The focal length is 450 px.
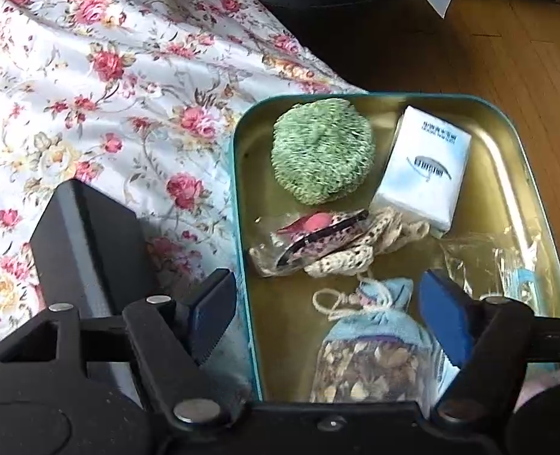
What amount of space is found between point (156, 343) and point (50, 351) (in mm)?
24

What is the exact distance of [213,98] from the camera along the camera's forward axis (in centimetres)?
28.5

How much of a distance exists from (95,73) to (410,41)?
28.66 inches

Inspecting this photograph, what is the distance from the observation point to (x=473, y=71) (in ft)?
2.67

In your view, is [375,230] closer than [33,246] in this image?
No

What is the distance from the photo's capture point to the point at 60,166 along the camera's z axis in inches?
9.83

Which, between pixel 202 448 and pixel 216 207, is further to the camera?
pixel 216 207

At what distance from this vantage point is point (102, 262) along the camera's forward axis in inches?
6.94

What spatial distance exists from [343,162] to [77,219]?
0.466 feet

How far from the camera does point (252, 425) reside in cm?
6.0

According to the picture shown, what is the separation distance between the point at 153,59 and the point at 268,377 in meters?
0.20

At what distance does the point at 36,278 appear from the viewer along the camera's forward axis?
0.23 metres

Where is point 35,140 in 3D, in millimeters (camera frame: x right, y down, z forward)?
(-156, -50, 249)

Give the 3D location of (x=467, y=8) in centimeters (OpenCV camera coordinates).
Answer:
(43.1, -50.4, 88.4)

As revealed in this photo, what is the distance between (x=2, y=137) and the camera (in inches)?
9.75

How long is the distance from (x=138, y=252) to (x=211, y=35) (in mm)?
179

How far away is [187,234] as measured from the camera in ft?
0.84

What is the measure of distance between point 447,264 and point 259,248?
12.3 centimetres

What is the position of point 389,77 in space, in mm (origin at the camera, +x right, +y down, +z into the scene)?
(199, -275, 776)

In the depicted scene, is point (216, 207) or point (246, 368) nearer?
point (246, 368)

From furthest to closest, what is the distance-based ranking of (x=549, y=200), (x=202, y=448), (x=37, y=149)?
(x=549, y=200) → (x=37, y=149) → (x=202, y=448)

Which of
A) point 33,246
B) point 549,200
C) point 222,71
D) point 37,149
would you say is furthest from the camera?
point 549,200

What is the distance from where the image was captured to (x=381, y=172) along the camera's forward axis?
278 millimetres
